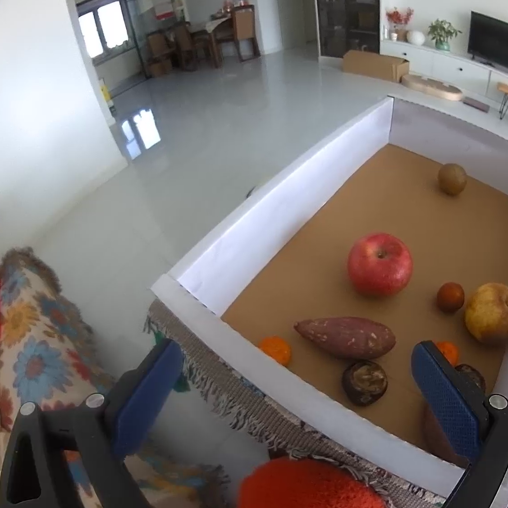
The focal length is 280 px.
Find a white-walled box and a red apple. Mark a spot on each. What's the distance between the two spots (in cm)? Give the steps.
White-walled box: pixel (281, 198), depth ≈ 27.2 cm
Red apple: pixel (380, 263), depth ≈ 23.9 cm
Offset in the image plane ≈ 11.0 cm
Depth offset = 27.2 − 23.9 = 3.3 cm
Straight-line distance = √(offset in the image plane² + depth offset²) = √(11.0² + 3.3²) = 11.5 cm
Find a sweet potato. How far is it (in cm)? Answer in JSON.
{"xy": [346, 338], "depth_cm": 21.6}
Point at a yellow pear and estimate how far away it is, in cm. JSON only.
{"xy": [495, 315], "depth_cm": 19.7}
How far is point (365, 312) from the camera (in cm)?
27.0
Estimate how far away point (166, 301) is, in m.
0.182
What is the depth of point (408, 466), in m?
0.105
